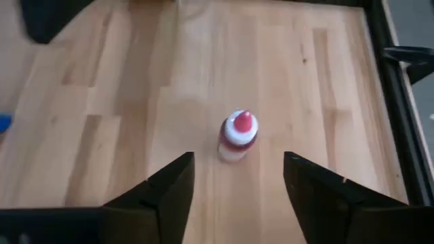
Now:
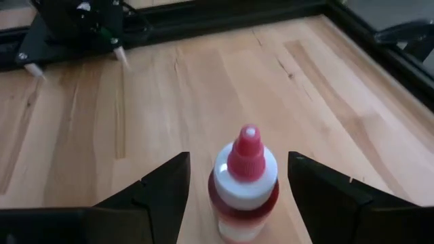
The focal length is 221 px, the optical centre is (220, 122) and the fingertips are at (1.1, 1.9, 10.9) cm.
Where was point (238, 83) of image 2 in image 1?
[262, 53]
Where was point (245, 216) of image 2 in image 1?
[234, 146]
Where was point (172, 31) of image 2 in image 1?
out of view
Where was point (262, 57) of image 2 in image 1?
[290, 36]
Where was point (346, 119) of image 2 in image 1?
[327, 108]
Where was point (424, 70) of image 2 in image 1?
[404, 91]
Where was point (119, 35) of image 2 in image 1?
out of view
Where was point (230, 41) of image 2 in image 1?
[270, 10]
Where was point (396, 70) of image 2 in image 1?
[384, 83]
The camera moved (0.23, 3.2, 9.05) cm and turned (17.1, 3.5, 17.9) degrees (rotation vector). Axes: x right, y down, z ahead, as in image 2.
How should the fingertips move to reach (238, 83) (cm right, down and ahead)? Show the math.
Match in image 1: (262, 53)
Lens distortion: small
Corrected for the turn = (262, 53) rotated by (-17.1, -3.5, -17.9) degrees = (235, 113)
Parallax in y = 113 - 83 = 30 px
Pixels from centre = 113 - 122 = -9 px
Depth = (focal length * move down - pixels from centre * move ahead) / parallax = (221 * 3.2 - (-9) * 9.05) / 30 = (707.2 - (-81.45)) / 30 = 788.65 / 30 = 26.3 cm
Right of the camera = (x - centre x) * depth / focal length = (238 - 220) * 26.3 / 221 = 2.1 cm
Down from the camera = (y - centre y) * depth / focal length = (83 - 122) * 26.3 / 221 = -4.6 cm
From the fingertips = (right, down, depth) - fingertips = (2.1, -4.6, 26.3) - (1.1, 1.9, 10.9) = (1.0, -6.5, 15.4) cm
Between the fingers? no
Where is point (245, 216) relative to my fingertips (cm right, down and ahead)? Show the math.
Match in image 1: (234, 146)
Lens distortion: small
Corrected for the turn = (234, 146) rotated by (-17.1, -3.5, -17.9) degrees = (239, 212)
Parallax in x = 239 - 245 = -6 px, too small to triangulate
Estimated depth ≈ 9.7 cm
Right of the camera = (x - centre x) * depth / focal length = (245 - 220) * 9.7 / 221 = 1.1 cm
Down from the camera = (y - centre y) * depth / focal length = (216 - 122) * 9.7 / 221 = 4.1 cm
From the fingertips = (right, down, depth) - fingertips = (1.1, 4.1, 9.7) - (1.1, 1.9, 10.9) = (0.0, 2.2, -1.2) cm
Between the fingers? maybe
